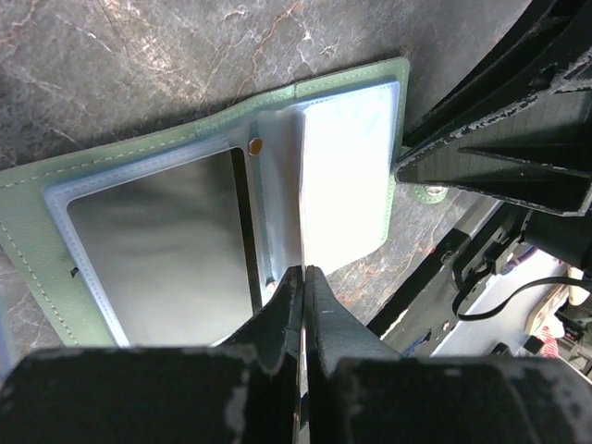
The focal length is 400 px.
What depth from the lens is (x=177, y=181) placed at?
0.134 m

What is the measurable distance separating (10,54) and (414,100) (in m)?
0.160

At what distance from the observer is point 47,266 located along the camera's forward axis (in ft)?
0.401

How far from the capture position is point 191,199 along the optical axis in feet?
0.460

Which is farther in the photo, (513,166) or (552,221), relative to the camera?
(552,221)

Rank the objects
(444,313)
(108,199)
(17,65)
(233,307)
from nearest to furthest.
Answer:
(17,65), (108,199), (233,307), (444,313)

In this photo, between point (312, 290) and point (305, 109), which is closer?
point (312, 290)

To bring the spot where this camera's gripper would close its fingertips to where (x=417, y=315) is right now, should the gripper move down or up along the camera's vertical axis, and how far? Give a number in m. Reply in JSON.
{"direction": "down", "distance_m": 0.058}

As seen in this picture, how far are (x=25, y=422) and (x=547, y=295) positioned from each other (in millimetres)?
716

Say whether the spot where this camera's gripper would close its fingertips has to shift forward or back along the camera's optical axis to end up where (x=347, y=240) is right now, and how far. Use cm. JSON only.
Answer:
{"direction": "forward", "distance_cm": 5.5}

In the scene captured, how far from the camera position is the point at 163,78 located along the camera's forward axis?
4.65 inches

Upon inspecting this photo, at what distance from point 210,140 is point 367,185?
85mm

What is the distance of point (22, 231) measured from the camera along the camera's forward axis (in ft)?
0.373

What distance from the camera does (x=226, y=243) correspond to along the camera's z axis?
159 mm

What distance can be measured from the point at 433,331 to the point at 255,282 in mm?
239

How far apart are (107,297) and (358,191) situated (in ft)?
0.376

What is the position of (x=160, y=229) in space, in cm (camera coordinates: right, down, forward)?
(-4.6, 0.3, 13.9)

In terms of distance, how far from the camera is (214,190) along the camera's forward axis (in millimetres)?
145

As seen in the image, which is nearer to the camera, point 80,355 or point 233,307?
point 80,355

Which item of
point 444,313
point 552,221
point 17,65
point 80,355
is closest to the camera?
point 80,355

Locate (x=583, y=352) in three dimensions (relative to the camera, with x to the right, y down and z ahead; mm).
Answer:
(3246, 1480, 4365)

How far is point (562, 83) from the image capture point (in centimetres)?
12.3

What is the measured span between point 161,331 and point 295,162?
0.279 ft

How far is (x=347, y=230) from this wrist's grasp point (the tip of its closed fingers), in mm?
57

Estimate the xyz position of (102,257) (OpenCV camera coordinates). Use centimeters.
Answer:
(-6.2, 1.1, 13.0)

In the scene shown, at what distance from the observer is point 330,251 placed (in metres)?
0.200

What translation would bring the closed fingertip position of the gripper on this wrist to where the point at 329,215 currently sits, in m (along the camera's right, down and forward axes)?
(0.012, -0.022, 0.037)
